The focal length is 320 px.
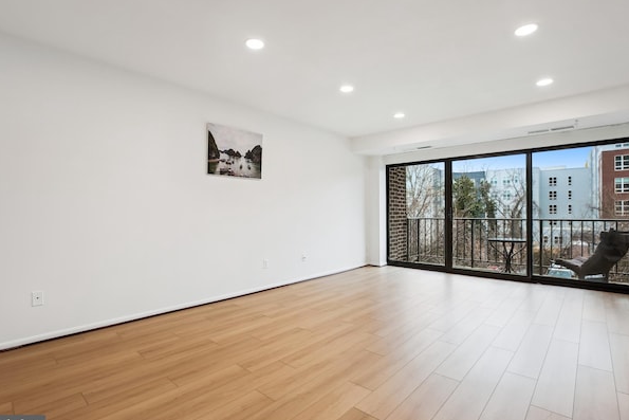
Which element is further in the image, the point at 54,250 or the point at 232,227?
the point at 232,227

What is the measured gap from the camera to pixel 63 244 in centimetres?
272

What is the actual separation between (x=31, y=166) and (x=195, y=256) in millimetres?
1669

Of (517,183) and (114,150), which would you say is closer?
(114,150)

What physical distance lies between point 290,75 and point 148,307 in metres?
2.80

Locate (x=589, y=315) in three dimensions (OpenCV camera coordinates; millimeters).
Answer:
(2836, 1093, 3305)

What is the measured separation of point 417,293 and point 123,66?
4.22 meters

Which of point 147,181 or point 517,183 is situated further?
point 517,183

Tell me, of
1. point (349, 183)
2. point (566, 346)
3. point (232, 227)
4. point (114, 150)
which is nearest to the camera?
point (566, 346)

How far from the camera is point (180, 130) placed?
3.52 meters

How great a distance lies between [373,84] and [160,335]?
3273mm

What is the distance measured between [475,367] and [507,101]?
3303 mm

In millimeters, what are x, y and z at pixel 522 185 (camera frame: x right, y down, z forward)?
(3240, -377, 4993)

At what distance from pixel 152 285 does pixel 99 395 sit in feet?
4.98

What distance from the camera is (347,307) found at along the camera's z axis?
12.0 ft

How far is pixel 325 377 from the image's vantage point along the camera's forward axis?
207 cm

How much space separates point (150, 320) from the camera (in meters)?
3.18

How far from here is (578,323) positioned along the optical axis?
310cm

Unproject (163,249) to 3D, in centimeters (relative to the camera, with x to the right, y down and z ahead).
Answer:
(-161, 42, 336)

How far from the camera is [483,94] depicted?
378cm

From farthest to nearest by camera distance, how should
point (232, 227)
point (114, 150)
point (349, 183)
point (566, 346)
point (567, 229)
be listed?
point (349, 183) → point (567, 229) → point (232, 227) → point (114, 150) → point (566, 346)

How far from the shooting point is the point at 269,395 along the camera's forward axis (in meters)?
1.86

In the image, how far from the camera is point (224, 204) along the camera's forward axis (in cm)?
393
